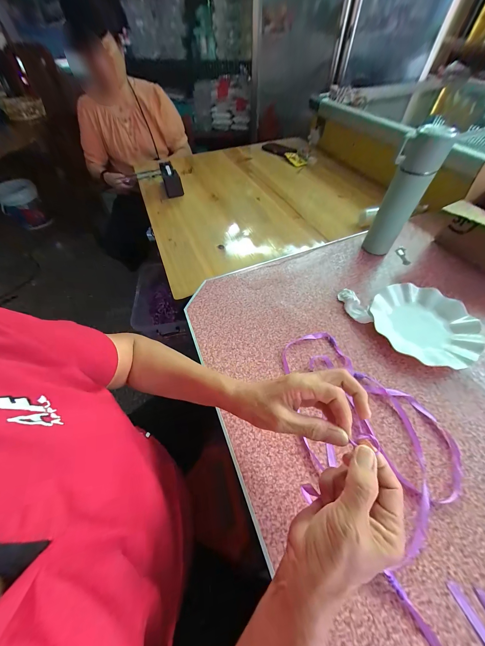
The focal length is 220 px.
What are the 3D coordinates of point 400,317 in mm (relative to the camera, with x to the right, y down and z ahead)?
(317, -10, 439)

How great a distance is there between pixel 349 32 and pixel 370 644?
1.909 metres

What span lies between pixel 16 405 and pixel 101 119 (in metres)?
1.915

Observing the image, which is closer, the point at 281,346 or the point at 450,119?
the point at 281,346

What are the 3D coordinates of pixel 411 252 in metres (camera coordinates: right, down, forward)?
(0.420, -0.175, 0.546)

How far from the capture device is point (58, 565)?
0.141 metres

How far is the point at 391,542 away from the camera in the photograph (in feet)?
0.578

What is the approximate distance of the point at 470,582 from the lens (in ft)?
0.798

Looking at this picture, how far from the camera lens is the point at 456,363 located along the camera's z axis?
36.4cm

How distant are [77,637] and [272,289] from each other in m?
0.489

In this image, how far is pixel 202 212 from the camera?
0.786 metres

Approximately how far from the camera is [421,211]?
0.641 metres

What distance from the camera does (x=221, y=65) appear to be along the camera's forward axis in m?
1.317

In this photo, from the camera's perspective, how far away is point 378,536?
179 mm

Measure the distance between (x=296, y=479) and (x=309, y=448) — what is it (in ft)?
0.147

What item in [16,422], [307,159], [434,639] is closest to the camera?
[16,422]

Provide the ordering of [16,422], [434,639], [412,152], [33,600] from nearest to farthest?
1. [33,600]
2. [16,422]
3. [434,639]
4. [412,152]

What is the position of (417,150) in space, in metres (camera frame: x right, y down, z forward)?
(0.305, -0.302, 0.383)

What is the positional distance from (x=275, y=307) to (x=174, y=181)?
2.175ft

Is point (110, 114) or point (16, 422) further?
point (110, 114)

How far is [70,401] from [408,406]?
1.474ft

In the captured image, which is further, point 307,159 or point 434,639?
point 307,159

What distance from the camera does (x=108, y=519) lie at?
0.601ft
